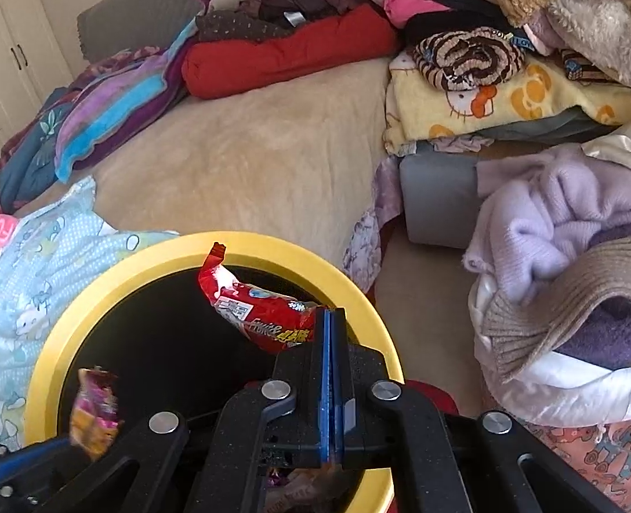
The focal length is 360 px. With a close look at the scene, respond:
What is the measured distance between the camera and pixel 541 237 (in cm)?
34.4

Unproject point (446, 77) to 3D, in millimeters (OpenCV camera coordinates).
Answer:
(238, -324, 558)

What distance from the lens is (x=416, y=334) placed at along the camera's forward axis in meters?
0.691

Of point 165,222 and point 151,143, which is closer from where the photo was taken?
point 165,222

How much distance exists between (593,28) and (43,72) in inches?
136.79

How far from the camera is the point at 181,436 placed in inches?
2.61

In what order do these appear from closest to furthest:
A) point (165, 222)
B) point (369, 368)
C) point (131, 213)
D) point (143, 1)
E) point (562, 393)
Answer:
point (369, 368), point (562, 393), point (165, 222), point (131, 213), point (143, 1)

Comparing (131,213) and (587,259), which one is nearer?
(587,259)

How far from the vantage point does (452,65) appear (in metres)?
0.542

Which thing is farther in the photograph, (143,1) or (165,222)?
(143,1)

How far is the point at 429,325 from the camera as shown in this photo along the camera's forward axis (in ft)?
2.278

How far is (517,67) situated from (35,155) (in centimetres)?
125.9

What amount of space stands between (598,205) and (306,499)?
1.529ft

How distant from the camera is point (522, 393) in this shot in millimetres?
302

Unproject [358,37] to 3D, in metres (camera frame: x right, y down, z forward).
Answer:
(0.088, -0.462, 0.648)

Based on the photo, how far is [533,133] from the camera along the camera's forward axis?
541 millimetres

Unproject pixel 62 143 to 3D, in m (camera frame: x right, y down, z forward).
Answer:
(-0.636, -0.266, 0.689)

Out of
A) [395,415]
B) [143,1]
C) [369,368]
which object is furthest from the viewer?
[143,1]

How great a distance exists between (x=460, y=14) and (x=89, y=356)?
0.752 m

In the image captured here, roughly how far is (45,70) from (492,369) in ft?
11.416

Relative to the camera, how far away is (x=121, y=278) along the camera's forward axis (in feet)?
0.874

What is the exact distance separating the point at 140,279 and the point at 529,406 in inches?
15.46

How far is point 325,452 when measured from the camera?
2.70 inches
